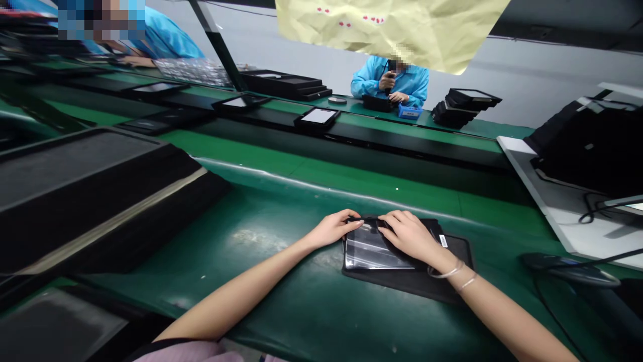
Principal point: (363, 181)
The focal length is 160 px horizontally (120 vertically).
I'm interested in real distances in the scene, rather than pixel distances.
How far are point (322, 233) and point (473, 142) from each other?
0.867 meters

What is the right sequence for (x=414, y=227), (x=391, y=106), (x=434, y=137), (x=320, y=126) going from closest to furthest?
1. (x=414, y=227)
2. (x=320, y=126)
3. (x=434, y=137)
4. (x=391, y=106)

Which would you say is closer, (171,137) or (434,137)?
(171,137)

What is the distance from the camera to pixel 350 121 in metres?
0.803

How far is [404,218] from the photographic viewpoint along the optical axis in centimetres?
30.8

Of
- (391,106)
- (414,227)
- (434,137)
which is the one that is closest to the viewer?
(414,227)

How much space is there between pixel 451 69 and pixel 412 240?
0.297 metres

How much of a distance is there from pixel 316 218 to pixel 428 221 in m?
0.260

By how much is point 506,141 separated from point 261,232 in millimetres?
1081

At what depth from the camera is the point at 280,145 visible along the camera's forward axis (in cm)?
57.6

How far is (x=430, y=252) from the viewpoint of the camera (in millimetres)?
258

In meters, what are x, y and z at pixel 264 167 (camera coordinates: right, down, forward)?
(-0.305, -0.057, 0.494)

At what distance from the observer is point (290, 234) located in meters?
0.345

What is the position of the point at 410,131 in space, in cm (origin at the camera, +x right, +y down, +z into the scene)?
(23.3, -32.2, 79.2)

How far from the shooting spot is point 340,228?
0.306 meters

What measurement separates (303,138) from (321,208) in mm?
403

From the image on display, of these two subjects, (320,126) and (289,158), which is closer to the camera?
(289,158)

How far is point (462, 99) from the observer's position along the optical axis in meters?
0.742

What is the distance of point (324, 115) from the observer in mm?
765

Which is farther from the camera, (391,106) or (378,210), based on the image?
(391,106)

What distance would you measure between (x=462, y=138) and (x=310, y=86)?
93.9cm

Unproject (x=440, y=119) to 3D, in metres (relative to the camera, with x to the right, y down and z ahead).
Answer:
(0.412, -0.433, 0.850)

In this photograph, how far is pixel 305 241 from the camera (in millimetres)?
281
